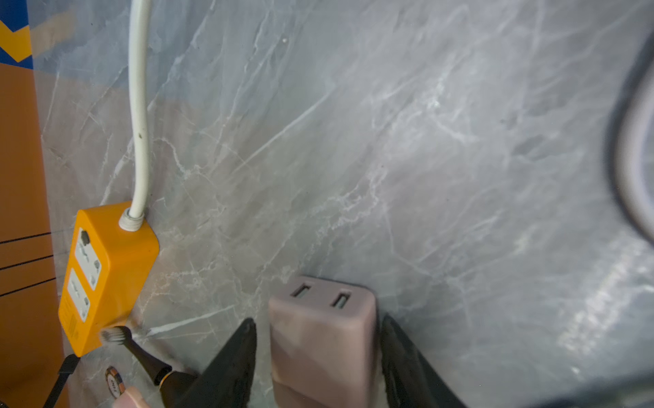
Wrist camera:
[request] distance from fingertips to the pink charger block (meters)? Round it.
[reply] 0.02 m away.
